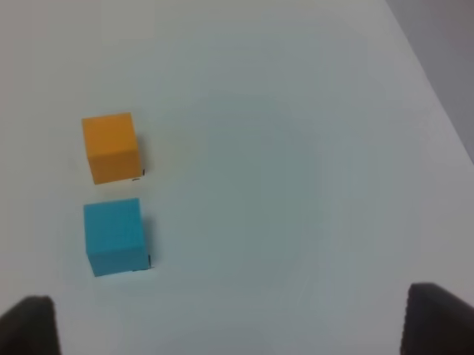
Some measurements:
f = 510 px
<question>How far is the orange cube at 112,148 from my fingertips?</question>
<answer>Looks like 29.9 cm.</answer>
